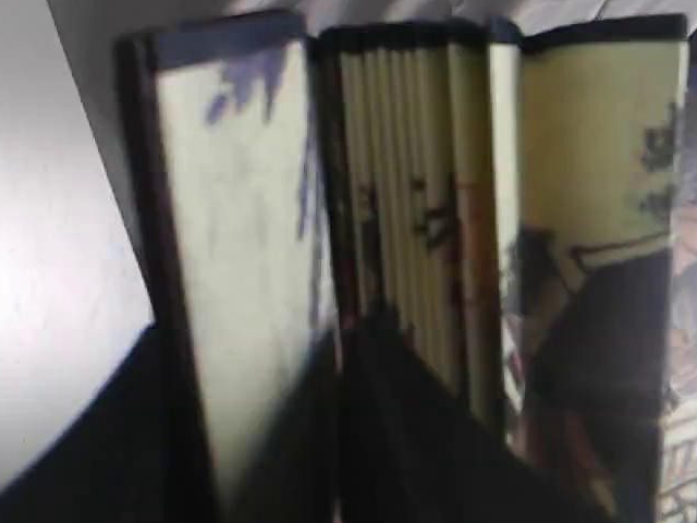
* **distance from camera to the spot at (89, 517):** 74 millimetres.
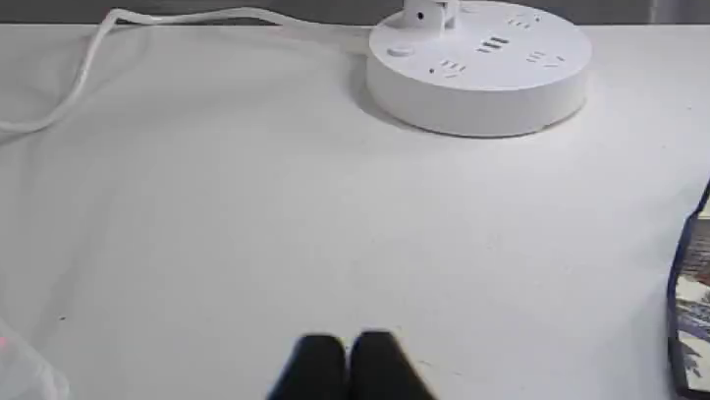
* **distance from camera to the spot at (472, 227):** 465 millimetres.
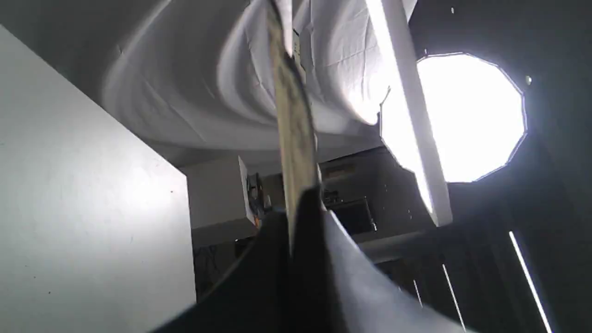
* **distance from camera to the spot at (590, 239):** 3375 millimetres.
